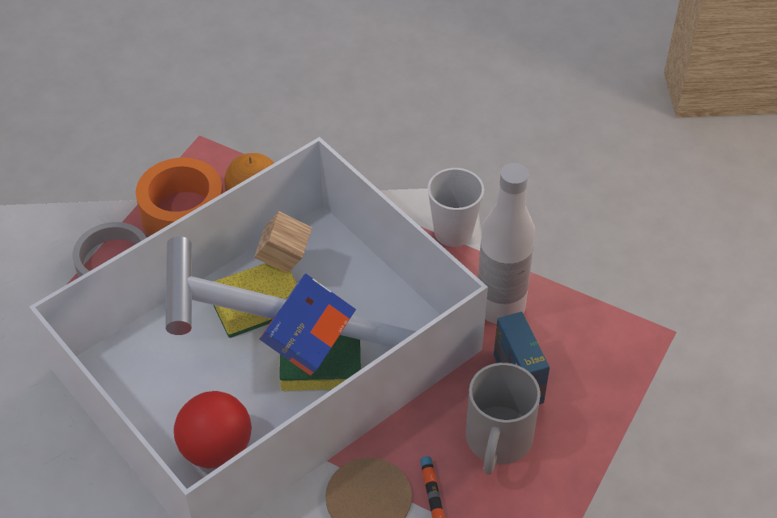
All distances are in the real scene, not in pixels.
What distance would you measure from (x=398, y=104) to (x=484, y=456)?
1.595 metres

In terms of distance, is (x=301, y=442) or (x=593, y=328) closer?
(x=301, y=442)

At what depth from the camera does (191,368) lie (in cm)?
151.4

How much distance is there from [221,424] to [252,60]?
176.4 centimetres

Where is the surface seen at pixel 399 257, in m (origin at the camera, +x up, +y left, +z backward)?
(0.001, -0.013, -1.571)

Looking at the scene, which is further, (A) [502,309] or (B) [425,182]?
(B) [425,182]

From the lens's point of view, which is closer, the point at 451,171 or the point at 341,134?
the point at 451,171

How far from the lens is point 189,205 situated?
1675 mm

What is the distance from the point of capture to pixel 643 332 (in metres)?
1.549

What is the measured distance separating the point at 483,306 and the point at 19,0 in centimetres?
207.3

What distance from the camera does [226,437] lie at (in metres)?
1.377

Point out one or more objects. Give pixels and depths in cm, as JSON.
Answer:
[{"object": "block", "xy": [282, 242], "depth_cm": 151.7}, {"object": "bottle", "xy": [507, 246], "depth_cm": 144.7}]

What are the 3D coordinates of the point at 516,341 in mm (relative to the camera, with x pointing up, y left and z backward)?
(-91, -142, -1451)

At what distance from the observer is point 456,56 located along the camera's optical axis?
9.923 feet

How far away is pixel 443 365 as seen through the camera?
1.489m

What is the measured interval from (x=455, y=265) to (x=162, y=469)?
395mm

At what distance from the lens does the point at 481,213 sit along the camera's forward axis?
272.1 centimetres

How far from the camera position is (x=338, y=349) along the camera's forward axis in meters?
1.497
